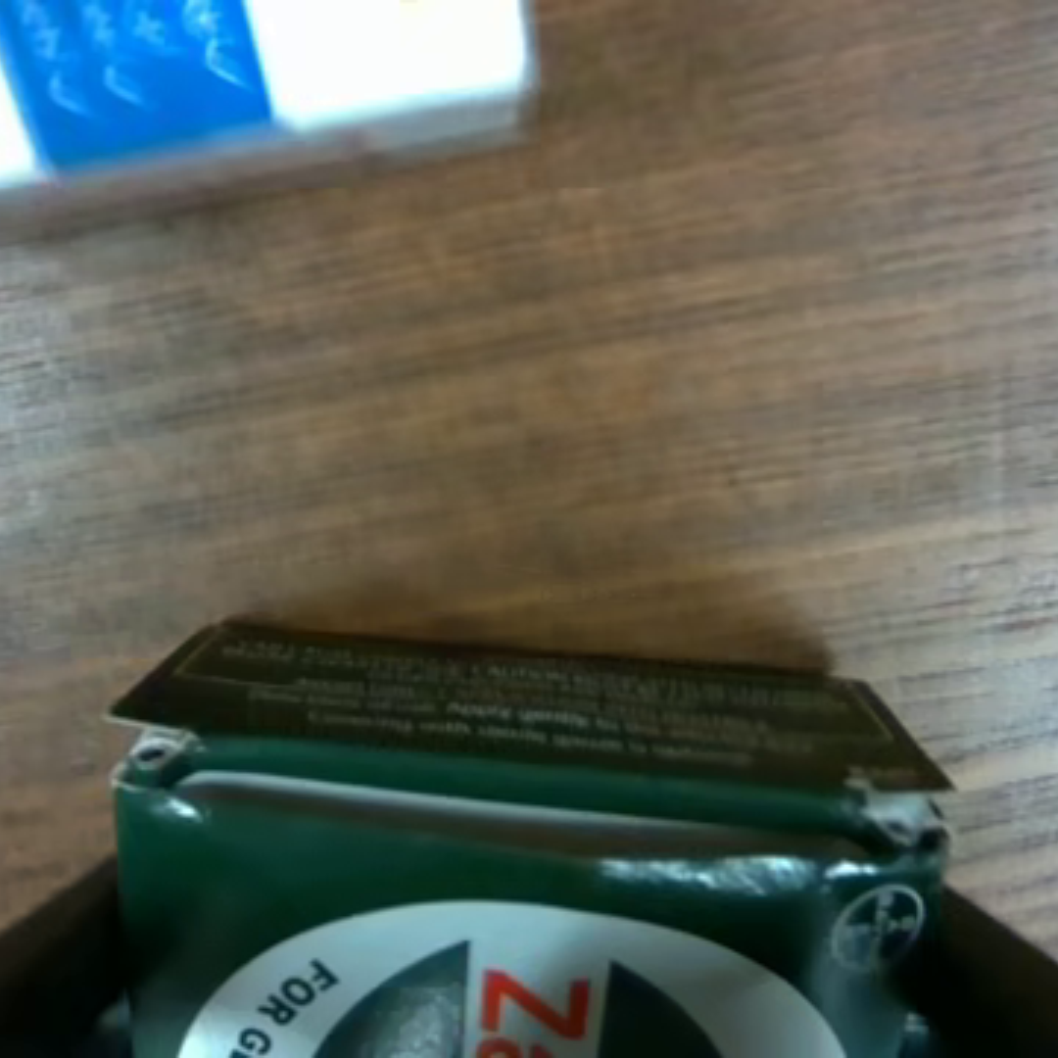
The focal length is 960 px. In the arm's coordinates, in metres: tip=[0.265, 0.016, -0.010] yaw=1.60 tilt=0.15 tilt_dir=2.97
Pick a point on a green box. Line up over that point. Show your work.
Green box: at (492, 853)
Spot straight below the gripper: (529, 850)
Error right in the picture ~ -0.003 m
Error up in the picture ~ 0.020 m
Picture right, in the arm's axes = (cos(yaw), sin(yaw)) = (cos(1.60), sin(1.60)) = (-0.029, 1.000)
Picture up, in the arm's axes = (-sin(yaw), cos(yaw)) = (-1.000, -0.029)
Move = error right * picture right + error up * picture up = -0.003 * (-0.029, 1.000) + 0.020 * (-1.000, -0.029) = (-0.020, -0.004) m
New position = tip + move = (0.265, 0.016) + (-0.020, -0.004) = (0.245, 0.012) m
Distance to move = sqrt((-0.020)**2 + (-0.004)**2) = 0.02040 m
Already lined up (within 0.02 m)? 0.02040 >= 0.02, so no
